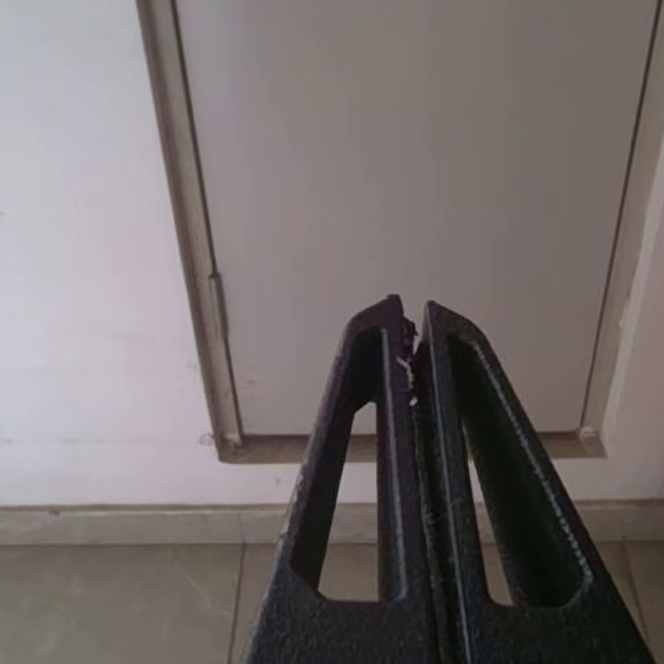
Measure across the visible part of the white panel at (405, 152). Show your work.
Actual size ≈ 50.4 cm
Opposite edges: (196, 152), (629, 152)
Apparent size = 629 - 196 = 433 px
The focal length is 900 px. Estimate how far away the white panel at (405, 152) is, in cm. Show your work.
Depth = focal length · actual size / apparent size = 900 · 50.4 / 433 = 104.8 cm
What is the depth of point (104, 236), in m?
1.098
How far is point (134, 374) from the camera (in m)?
1.242
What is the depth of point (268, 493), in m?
1.398
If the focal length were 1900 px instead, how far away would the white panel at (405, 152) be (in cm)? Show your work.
Depth = focal length · actual size / apparent size = 1900 · 50.4 / 433 = 221.2 cm
